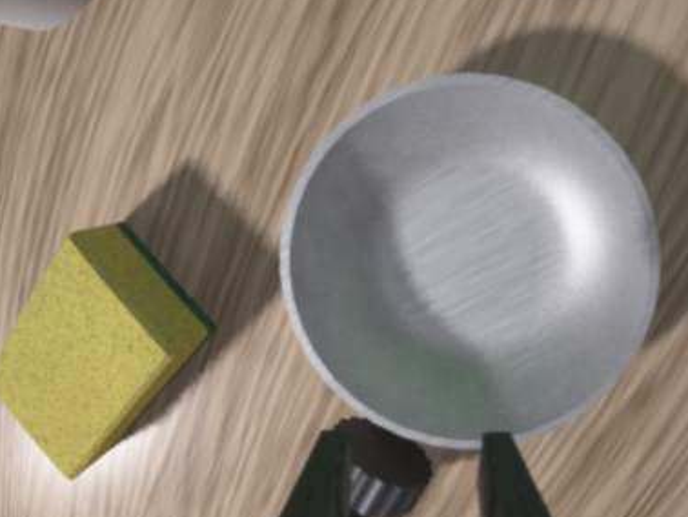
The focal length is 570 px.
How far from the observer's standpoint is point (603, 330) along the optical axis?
163mm

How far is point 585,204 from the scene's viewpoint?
0.165 metres

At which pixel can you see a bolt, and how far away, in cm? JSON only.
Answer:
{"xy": [381, 476], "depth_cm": 17.1}

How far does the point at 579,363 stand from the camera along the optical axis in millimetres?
167

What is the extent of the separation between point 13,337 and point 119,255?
6.0 cm

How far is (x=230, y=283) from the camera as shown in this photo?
21.2cm

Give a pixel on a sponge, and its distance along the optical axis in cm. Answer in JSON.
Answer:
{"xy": [95, 344], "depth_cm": 19.1}

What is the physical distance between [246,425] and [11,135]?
0.168m

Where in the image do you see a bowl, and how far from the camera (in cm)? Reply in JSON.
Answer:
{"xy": [470, 259], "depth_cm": 18.3}

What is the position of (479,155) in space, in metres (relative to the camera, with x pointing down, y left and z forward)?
(-0.033, -0.042, 0.176)

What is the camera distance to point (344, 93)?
0.621 ft

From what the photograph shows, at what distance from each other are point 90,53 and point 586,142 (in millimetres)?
192

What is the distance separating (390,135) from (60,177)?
0.146 metres

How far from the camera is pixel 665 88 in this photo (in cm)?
16.1

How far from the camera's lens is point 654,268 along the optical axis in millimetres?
145

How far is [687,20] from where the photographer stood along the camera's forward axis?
155 mm

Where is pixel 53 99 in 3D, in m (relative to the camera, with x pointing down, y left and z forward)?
(-0.070, 0.126, 0.220)
